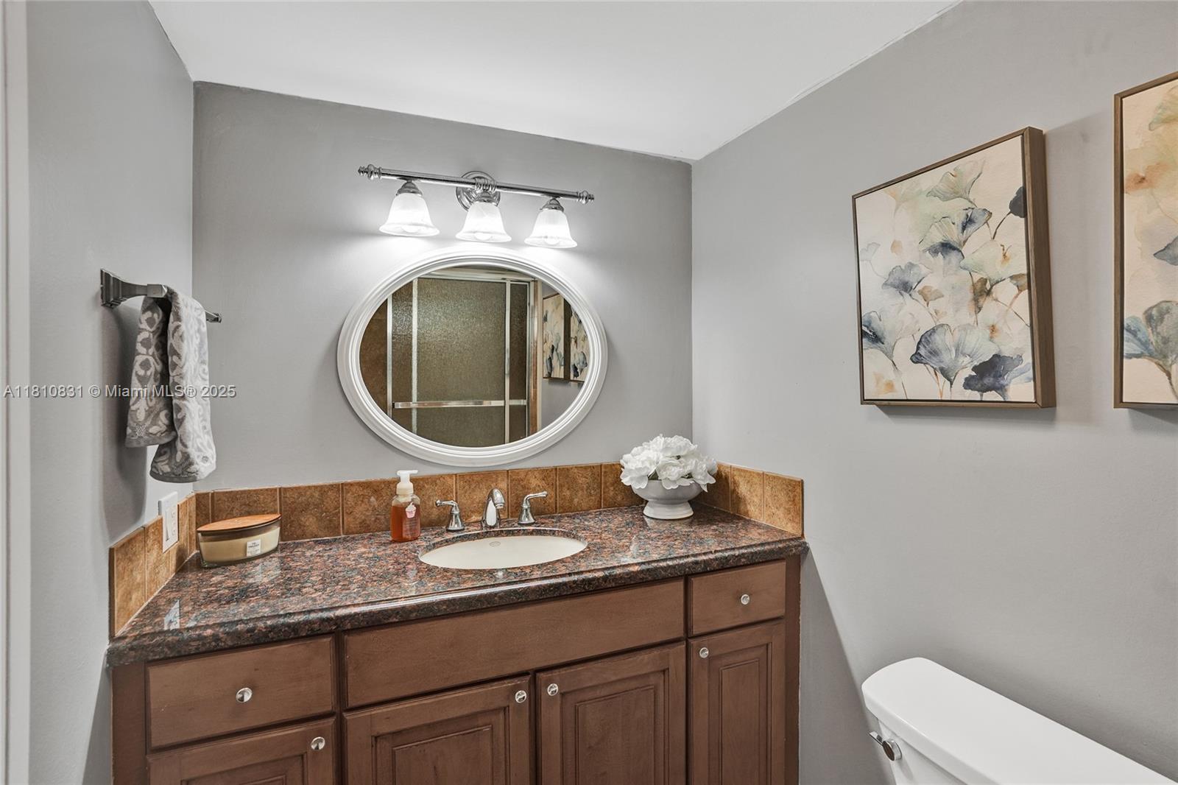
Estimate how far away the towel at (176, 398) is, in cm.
99.7
